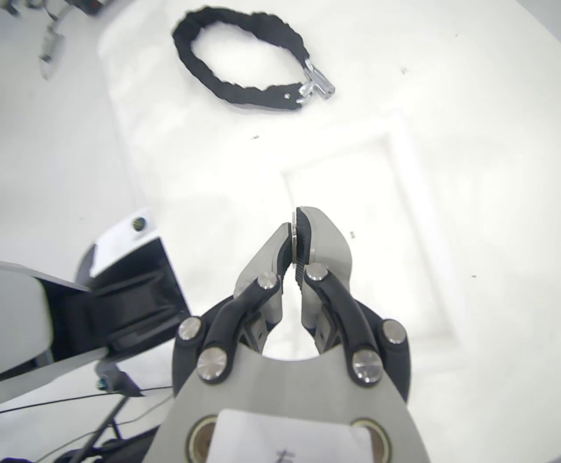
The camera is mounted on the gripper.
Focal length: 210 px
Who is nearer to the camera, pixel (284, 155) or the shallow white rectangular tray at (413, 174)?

The shallow white rectangular tray at (413, 174)

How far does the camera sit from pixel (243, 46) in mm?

314 mm

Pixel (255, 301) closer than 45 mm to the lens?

No

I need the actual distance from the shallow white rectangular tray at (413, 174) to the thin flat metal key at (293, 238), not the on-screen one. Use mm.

192 mm

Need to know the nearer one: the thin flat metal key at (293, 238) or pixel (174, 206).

The thin flat metal key at (293, 238)

